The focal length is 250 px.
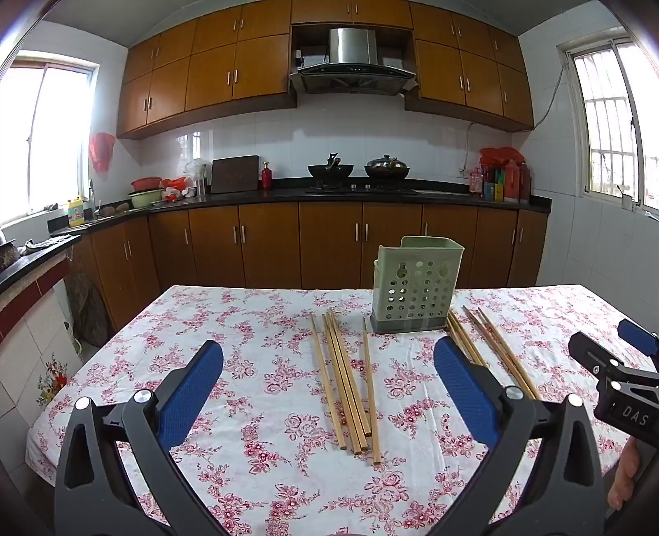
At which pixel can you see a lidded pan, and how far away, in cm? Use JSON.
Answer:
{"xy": [386, 168], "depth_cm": 149.9}

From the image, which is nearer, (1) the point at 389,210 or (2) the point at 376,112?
(1) the point at 389,210

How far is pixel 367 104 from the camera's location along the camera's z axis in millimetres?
1669

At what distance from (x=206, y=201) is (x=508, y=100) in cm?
232.6

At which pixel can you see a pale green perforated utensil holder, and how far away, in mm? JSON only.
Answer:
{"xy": [415, 287], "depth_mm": 348}

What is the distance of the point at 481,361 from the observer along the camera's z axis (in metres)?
0.289

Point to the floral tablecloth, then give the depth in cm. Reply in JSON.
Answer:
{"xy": [255, 371], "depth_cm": 29.2}

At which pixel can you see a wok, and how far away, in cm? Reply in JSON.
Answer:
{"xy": [330, 169], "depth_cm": 146.5}

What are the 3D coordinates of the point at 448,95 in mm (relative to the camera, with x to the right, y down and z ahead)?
(828, -1191, 1308)

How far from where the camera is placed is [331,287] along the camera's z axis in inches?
62.24

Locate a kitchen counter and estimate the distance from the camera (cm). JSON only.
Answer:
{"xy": [330, 194], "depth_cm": 140.5}

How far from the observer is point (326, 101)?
1.668 m

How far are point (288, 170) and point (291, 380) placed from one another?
182.5cm

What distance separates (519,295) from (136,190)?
95.50 inches

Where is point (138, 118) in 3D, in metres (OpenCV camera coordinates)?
(-1.532, -1.206, 1.341)

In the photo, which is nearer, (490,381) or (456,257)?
(490,381)

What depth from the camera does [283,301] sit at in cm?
46.3

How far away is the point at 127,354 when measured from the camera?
27.8cm

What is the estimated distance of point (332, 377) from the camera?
0.287m

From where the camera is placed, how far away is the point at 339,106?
1682 mm

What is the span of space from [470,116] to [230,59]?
184.3cm

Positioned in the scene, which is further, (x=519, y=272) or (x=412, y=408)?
(x=519, y=272)
